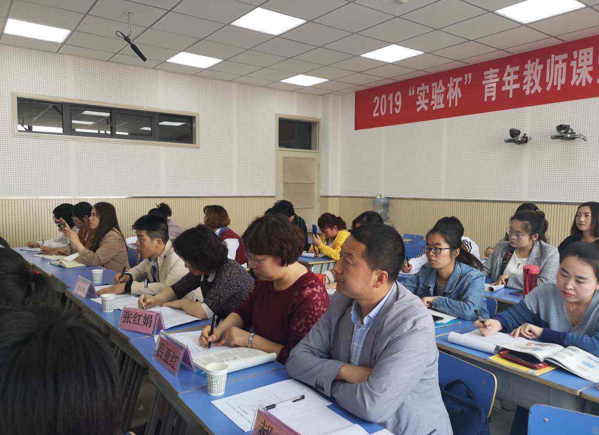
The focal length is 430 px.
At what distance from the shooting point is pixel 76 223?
16.2 ft

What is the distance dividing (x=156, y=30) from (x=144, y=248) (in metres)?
3.45

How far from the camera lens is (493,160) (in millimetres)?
6570

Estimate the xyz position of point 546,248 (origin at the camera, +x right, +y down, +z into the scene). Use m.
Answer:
(2.09, 0.26, 3.64)

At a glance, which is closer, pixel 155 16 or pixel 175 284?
pixel 175 284

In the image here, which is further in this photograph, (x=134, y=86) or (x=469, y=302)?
(x=134, y=86)

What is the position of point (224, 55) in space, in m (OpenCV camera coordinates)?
(-1.10, -2.39, 6.35)

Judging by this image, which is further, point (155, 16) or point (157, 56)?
point (157, 56)

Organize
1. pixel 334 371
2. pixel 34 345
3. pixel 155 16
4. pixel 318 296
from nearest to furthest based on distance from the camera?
pixel 34 345 → pixel 334 371 → pixel 318 296 → pixel 155 16

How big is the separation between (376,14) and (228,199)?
4.29m

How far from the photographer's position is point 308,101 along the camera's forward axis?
29.0 ft

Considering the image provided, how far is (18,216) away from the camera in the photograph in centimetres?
622

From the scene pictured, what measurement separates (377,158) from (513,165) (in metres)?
2.56

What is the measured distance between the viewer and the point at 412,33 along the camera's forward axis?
5.45 meters

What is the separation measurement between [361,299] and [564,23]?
513 cm

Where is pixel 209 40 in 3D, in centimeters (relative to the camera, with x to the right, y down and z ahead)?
(-120, -235, 573)

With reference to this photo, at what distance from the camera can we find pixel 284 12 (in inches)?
191

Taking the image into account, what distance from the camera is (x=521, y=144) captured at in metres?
6.26

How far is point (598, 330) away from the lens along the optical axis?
209 cm

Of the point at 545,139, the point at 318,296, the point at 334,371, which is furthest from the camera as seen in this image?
the point at 545,139

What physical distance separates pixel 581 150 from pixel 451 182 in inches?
74.9

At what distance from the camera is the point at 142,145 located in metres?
7.12

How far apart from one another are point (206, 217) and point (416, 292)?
328cm
